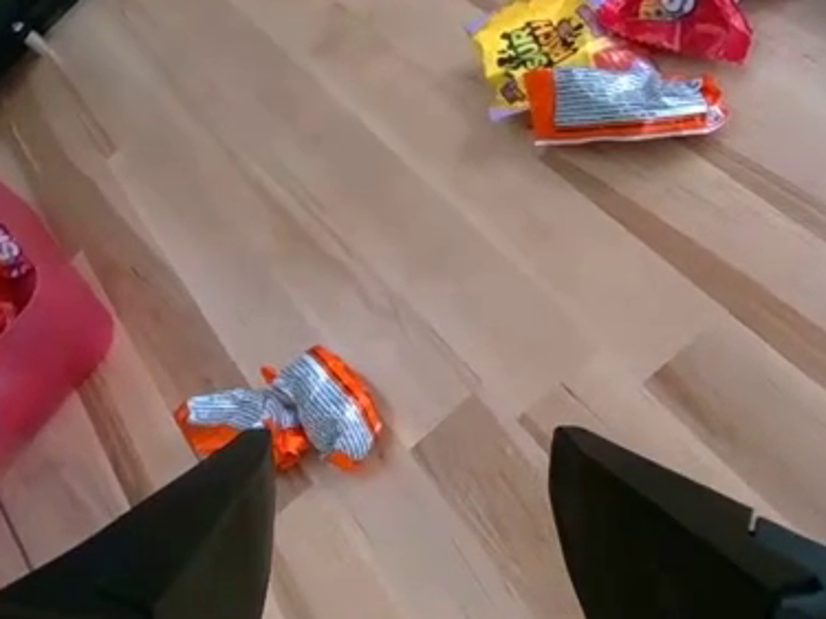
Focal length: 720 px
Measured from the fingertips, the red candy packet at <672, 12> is 11.5in away.
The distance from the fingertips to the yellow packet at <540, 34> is 11.9in.
